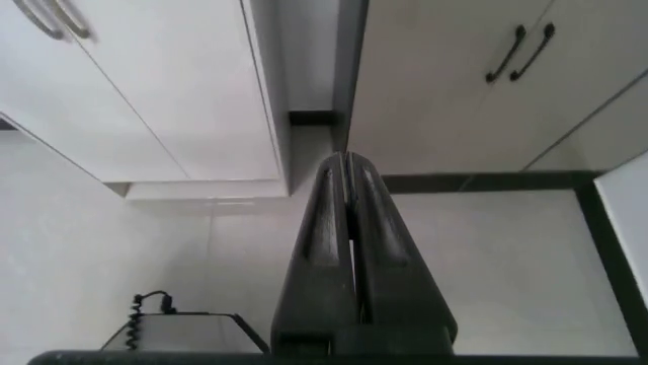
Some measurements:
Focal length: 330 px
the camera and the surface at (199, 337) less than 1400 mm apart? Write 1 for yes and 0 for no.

1

